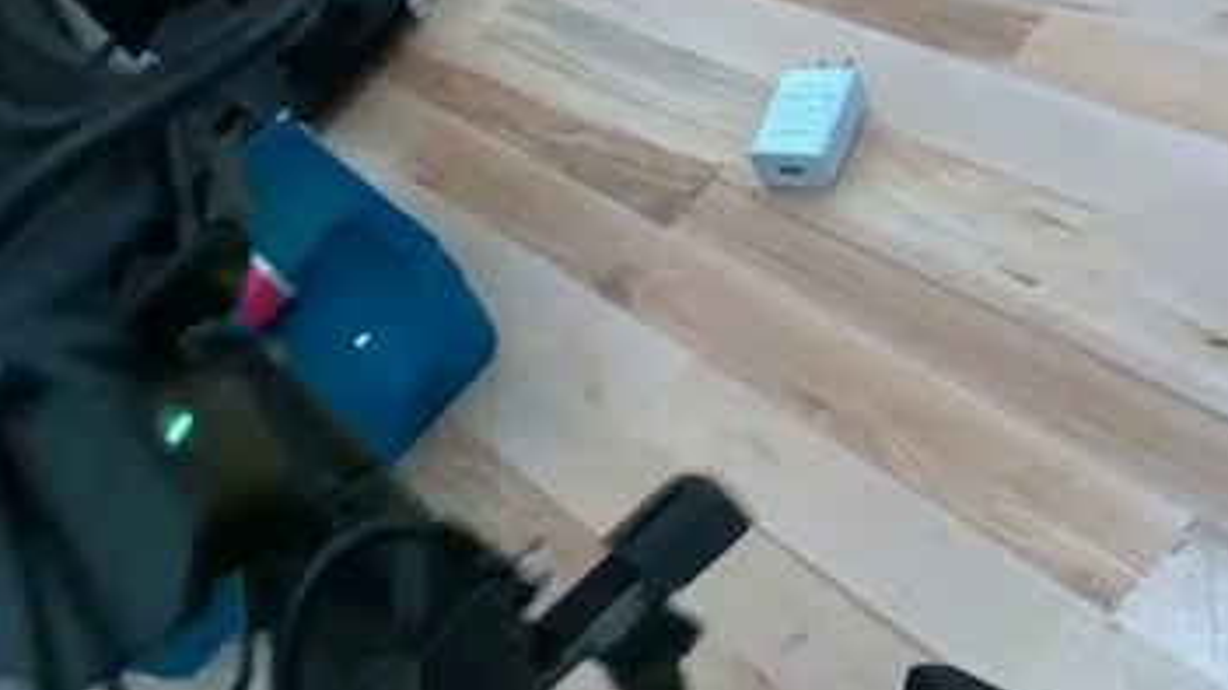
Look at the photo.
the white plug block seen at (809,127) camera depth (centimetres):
49
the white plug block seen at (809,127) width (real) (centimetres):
4
